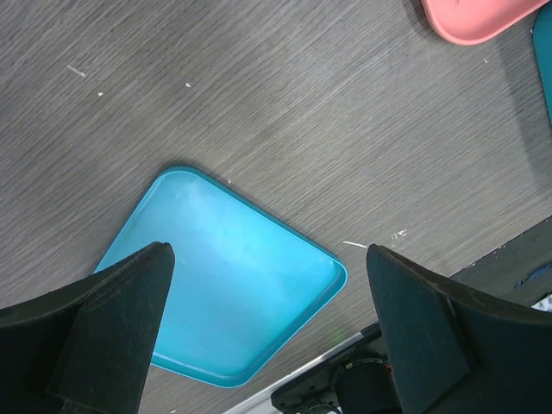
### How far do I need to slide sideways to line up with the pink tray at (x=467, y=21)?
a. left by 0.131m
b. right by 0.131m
b

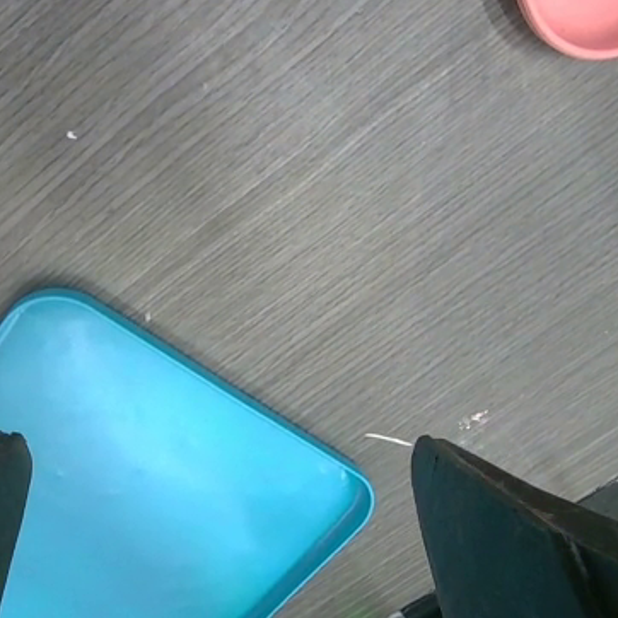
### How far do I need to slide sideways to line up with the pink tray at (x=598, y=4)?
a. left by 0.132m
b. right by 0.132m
b

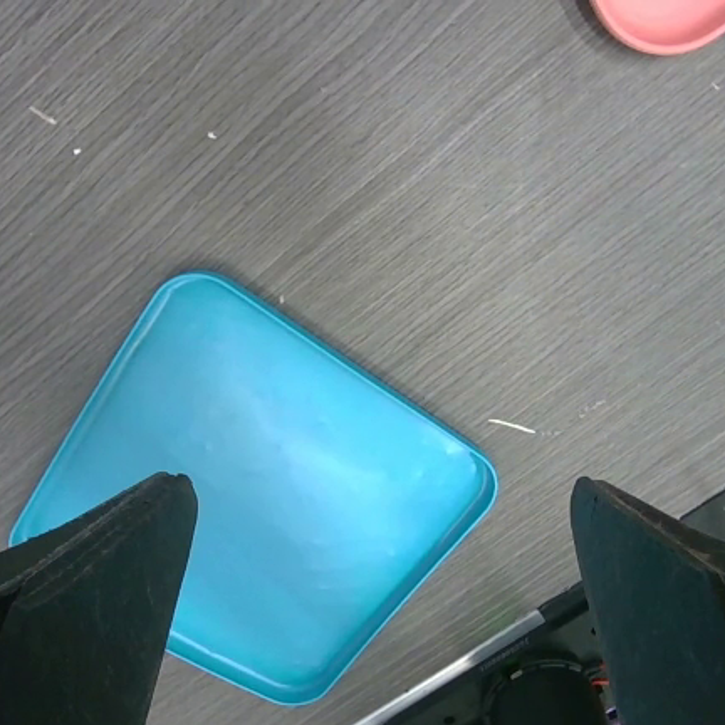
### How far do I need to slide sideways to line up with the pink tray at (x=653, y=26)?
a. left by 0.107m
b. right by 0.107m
b

